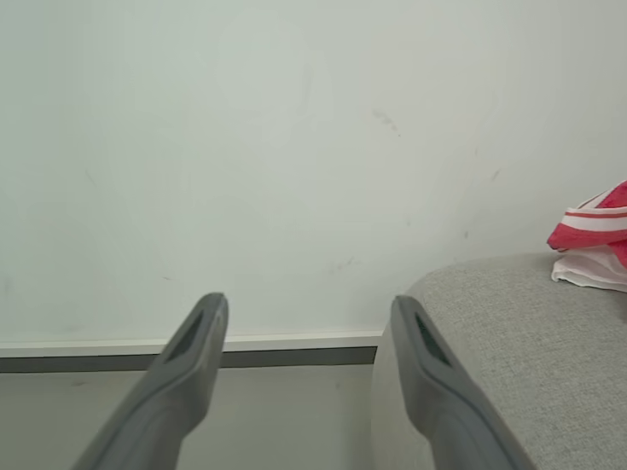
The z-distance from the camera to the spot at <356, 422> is 63.9 centimetres.
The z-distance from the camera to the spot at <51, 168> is 61.5 centimetres.
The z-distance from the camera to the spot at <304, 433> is 62.5 centimetres.
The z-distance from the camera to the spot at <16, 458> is 60.1 centimetres.
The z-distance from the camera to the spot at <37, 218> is 64.9 centimetres.
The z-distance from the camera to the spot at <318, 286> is 69.5 centimetres.
